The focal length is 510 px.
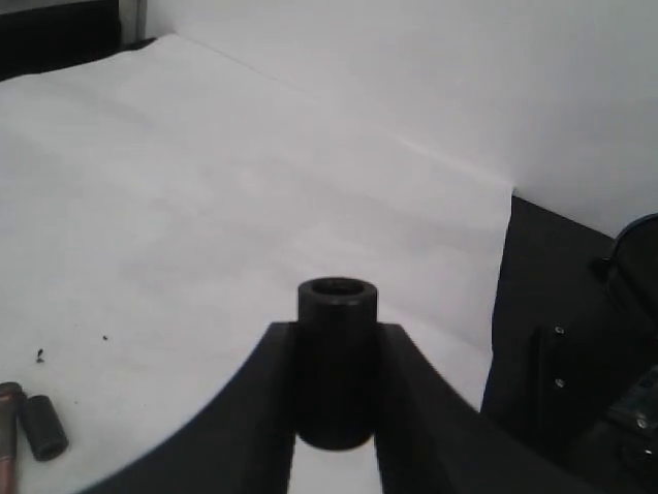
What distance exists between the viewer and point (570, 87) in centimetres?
59.6

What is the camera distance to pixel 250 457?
0.067 meters

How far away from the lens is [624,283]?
0.386 m

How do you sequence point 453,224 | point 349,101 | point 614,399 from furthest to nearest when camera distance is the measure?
point 349,101 → point 453,224 → point 614,399

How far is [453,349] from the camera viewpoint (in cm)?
45.2

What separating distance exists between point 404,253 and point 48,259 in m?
0.333

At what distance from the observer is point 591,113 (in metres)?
0.603

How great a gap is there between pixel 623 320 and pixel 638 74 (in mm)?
327

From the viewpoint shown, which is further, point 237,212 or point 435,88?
point 435,88

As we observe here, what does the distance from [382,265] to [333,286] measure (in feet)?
1.341

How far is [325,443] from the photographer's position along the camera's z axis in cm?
10.7

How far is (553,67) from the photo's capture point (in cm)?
59.1

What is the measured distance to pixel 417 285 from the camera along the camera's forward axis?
0.506m

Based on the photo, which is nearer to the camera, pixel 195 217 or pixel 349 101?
pixel 195 217

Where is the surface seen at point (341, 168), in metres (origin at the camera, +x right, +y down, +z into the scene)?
(0.015, -0.096, 0.625)

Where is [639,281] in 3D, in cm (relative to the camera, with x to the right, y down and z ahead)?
(22.6, 2.5, 37.5)

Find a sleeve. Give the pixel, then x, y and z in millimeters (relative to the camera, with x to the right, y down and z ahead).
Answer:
[337,376], at (2, 26, 103)

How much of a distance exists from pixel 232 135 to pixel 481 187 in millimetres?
333
